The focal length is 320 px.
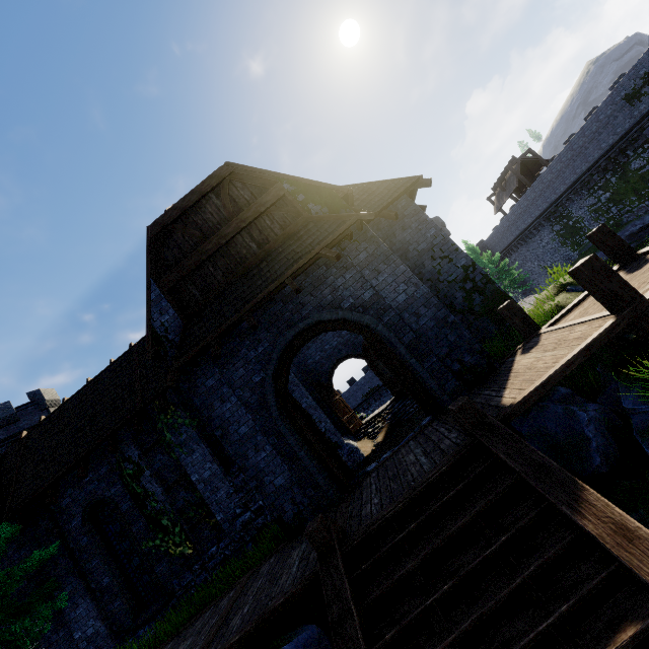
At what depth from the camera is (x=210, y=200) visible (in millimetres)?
9383

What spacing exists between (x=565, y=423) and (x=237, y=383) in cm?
677

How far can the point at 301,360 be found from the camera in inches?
781

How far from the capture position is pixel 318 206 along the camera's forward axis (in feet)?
28.9

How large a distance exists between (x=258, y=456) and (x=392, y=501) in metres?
3.85

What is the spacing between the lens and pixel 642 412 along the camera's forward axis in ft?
14.5

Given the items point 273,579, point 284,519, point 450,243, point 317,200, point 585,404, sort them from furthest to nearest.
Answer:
point 450,243 > point 317,200 > point 284,519 > point 273,579 > point 585,404

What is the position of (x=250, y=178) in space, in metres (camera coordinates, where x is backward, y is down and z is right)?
(-9.27, -4.16, -2.10)

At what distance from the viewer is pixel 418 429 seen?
7996 millimetres

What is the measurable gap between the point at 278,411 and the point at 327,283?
135 inches

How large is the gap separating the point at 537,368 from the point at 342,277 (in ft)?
15.5

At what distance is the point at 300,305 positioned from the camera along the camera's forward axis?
8445mm

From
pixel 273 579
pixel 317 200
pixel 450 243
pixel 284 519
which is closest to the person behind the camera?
pixel 273 579

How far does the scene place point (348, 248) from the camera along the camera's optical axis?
8484 mm

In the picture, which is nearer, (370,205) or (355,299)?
(355,299)

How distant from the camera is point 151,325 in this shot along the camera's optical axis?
8.84 metres

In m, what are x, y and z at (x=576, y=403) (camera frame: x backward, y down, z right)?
(-5.36, 1.30, 4.16)

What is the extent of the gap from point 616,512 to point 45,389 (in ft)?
120

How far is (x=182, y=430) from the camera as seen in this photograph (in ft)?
36.6

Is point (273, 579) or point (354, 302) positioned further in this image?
point (354, 302)

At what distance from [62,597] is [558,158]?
39.4 meters

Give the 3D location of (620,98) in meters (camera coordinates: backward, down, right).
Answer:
(-21.36, -14.85, 19.46)
